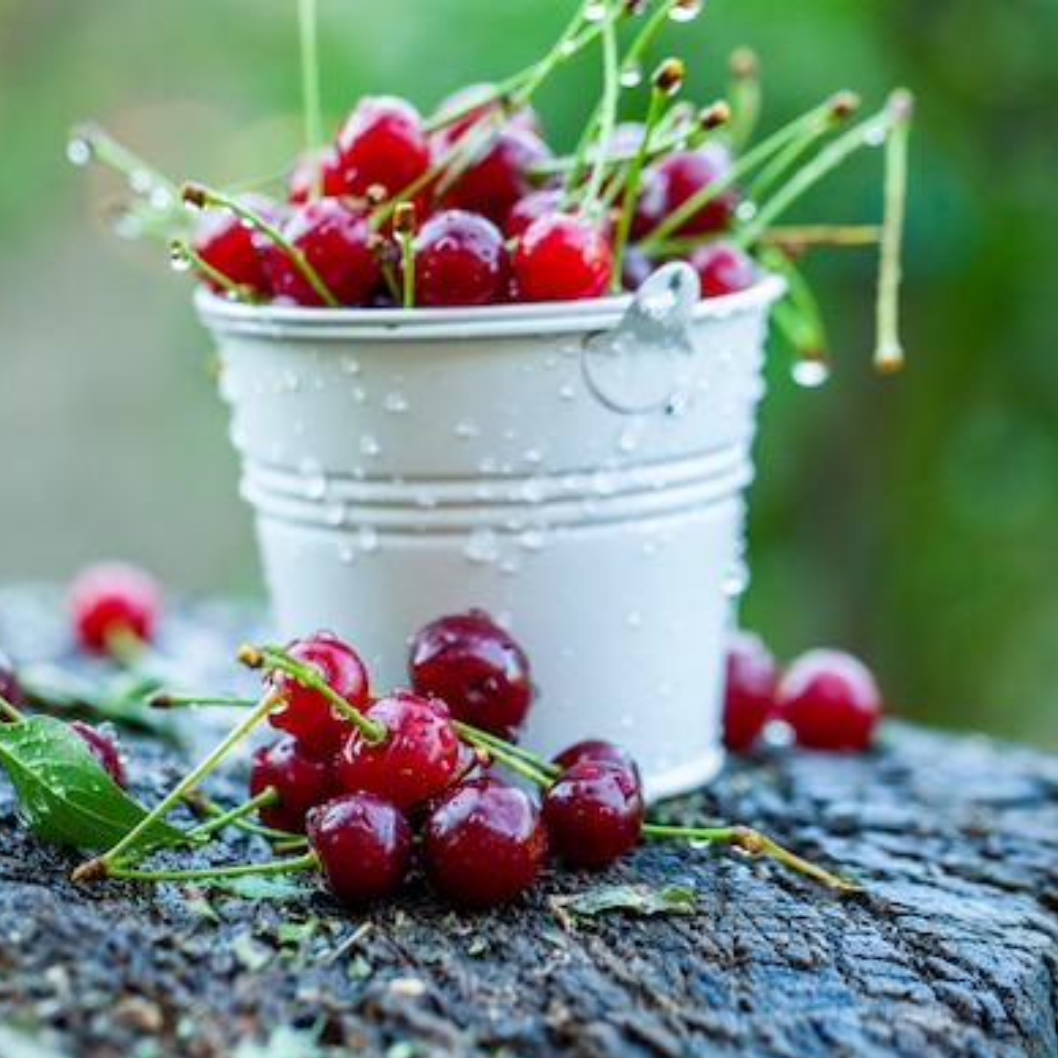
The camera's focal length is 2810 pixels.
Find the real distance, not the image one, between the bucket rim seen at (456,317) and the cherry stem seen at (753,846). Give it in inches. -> ~4.1 in
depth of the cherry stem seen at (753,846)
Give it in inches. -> ~18.5 in
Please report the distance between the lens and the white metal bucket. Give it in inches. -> ~19.7 in
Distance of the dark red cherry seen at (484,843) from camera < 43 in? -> yes
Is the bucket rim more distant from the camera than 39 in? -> no
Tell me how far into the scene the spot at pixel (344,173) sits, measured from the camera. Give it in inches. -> ~19.8 in
